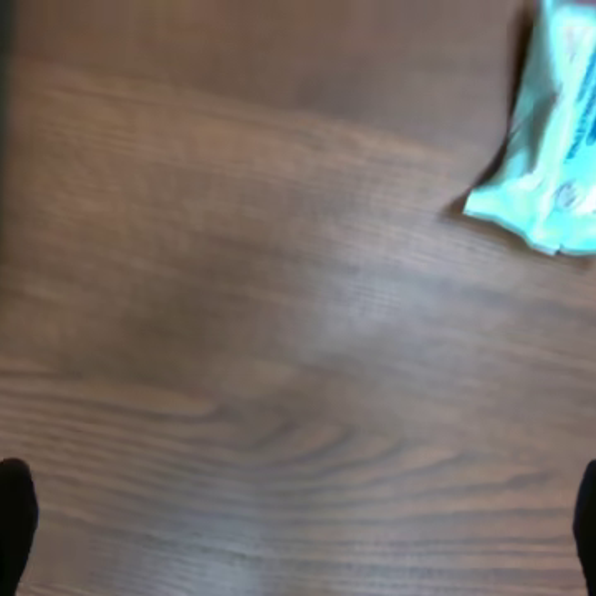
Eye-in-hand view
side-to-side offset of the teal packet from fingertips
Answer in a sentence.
It comes to 13.4 centimeters right.

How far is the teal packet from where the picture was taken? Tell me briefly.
Approximately 25.5 centimeters.

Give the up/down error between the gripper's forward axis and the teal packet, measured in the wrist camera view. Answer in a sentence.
I'd say 3.5 centimeters up.

